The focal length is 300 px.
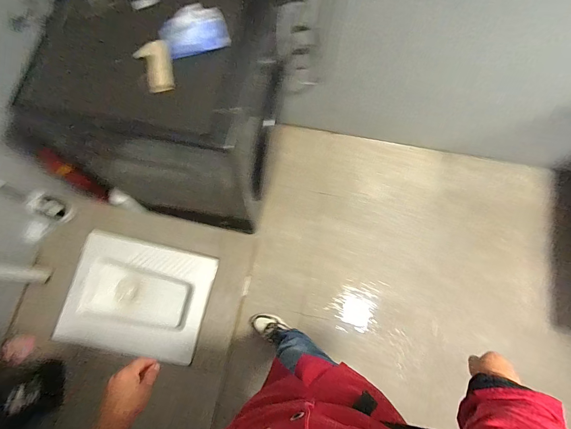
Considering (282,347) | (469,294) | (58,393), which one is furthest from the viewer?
(469,294)

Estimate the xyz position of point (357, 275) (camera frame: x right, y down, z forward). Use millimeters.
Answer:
(352, 302, 1497)

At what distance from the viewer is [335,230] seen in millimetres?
1555

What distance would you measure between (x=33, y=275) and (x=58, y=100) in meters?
0.731

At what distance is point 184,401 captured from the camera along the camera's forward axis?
1.108 metres

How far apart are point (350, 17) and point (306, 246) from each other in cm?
106.6

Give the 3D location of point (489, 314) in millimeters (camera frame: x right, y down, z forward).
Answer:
(987, 490, 1490)

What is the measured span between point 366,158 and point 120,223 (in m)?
1.283

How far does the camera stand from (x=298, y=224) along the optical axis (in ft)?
5.077

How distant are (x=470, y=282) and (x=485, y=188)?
0.456 meters

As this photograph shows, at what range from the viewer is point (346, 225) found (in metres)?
1.565

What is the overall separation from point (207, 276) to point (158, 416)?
53.9 centimetres

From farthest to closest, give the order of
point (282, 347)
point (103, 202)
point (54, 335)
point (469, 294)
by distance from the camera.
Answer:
point (469, 294) → point (103, 202) → point (54, 335) → point (282, 347)

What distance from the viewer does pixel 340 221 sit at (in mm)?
1571

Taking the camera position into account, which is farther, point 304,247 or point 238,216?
point 304,247

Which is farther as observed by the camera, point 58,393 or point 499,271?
point 499,271

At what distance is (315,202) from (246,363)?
0.829 m

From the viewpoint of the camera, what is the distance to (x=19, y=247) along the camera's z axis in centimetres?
118.1

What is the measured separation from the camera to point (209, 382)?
1.160 metres

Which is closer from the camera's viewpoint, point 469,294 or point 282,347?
point 282,347

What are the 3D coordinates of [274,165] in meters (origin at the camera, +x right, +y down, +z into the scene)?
(-0.060, -0.241, 1.566)

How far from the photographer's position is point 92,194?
1.314 m

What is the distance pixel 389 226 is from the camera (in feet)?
5.176
